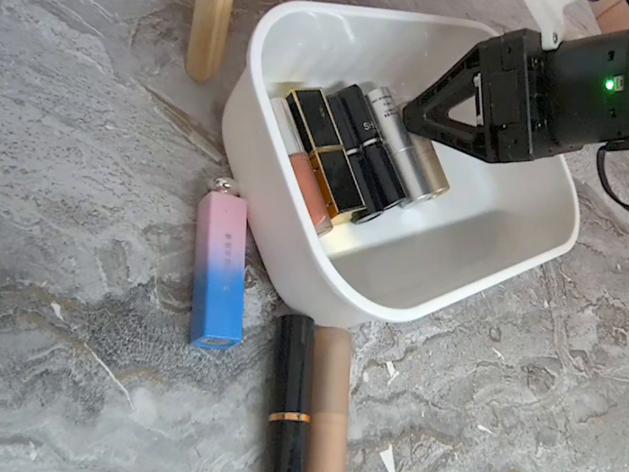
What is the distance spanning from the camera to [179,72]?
32.4 centimetres

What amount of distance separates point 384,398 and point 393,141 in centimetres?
14.7

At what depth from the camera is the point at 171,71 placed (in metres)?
0.32

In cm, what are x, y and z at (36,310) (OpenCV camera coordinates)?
(-11.0, 2.9, 25.0)

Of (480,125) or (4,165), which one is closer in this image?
(4,165)

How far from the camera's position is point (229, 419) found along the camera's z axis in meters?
0.28

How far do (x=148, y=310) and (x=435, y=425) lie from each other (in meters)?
0.18

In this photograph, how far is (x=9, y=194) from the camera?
0.852ft

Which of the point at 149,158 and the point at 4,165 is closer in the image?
the point at 4,165

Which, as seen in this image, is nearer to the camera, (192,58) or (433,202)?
(192,58)

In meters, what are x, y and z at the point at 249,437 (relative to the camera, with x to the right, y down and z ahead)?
(-0.029, 0.090, 0.277)

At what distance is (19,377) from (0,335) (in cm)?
1.7

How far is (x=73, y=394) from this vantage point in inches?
9.67

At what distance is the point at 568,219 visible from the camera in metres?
0.38

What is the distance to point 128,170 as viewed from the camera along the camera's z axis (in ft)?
0.95

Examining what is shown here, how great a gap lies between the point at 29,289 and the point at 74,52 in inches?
4.38

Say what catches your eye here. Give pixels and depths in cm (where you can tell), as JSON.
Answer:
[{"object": "white storage box", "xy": [390, 308]}, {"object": "black lipstick", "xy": [289, 399], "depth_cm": 27.4}, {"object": "pink-and-blue tube", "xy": [219, 268], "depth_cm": 27.4}]

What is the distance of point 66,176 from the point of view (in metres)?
0.27
